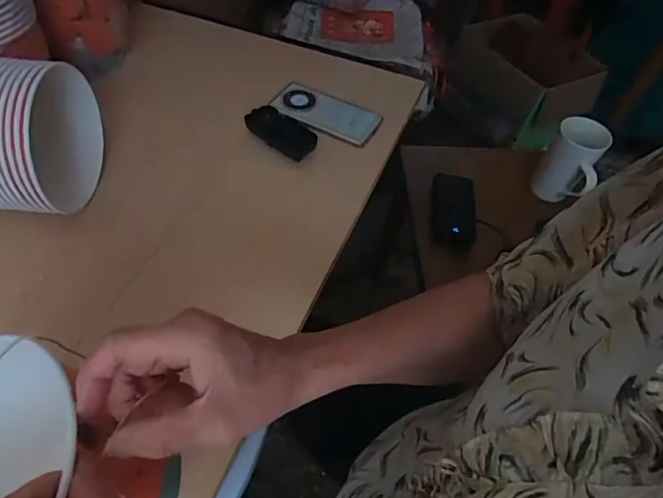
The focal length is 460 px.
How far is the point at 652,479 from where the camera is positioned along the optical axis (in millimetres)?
195

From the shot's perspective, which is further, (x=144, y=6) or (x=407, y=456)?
(x=144, y=6)

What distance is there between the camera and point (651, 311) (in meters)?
0.23

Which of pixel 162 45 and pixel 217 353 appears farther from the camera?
pixel 162 45

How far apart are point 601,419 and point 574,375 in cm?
3.6

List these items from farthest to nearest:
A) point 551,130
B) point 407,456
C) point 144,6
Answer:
point 551,130, point 144,6, point 407,456

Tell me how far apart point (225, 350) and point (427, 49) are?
4.047 ft

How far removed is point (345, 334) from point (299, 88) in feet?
1.66

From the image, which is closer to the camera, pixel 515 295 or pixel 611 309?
pixel 611 309

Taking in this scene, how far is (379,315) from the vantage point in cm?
36.9

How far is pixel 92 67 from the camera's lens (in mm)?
705

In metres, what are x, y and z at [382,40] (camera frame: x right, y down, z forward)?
(0.128, -0.531, 1.189)

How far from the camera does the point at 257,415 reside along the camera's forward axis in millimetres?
269

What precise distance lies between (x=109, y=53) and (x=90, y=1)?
0.09 meters

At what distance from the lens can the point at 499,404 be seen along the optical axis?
10.81 inches

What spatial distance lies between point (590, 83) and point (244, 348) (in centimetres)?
168.4

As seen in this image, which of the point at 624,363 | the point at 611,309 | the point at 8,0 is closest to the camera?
the point at 624,363

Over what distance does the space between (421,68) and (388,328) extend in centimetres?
94.1

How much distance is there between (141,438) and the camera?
249 mm

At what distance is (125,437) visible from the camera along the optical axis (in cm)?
24.9

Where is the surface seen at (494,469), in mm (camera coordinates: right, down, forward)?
(86, 116, 251)

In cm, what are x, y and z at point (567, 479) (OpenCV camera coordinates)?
(10.7, 10.5, 21.9)

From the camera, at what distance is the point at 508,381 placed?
283 mm
